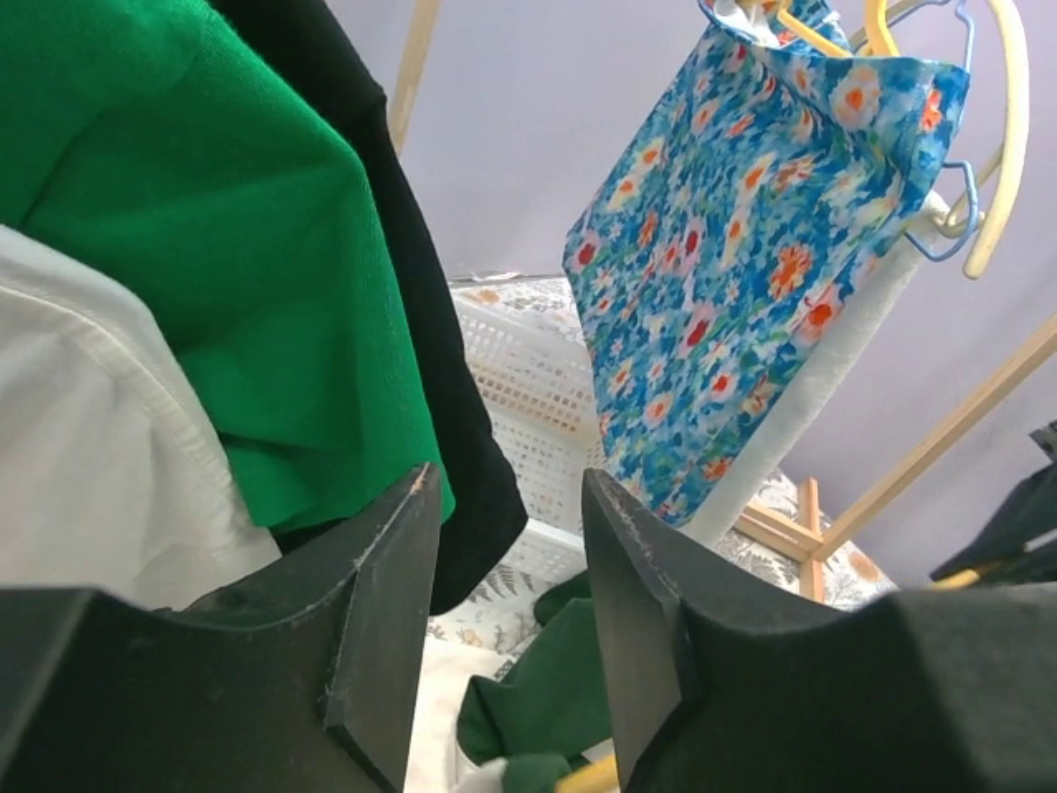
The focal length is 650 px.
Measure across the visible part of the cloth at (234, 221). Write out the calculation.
Actual span ≈ 6.7 cm
Endpoints: (142, 300), (336, 136)
Apparent span = √((336 - 142)² + (300 - 136)²) = 254 px
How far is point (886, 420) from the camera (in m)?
0.790
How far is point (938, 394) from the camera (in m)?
0.740
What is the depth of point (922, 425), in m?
0.759
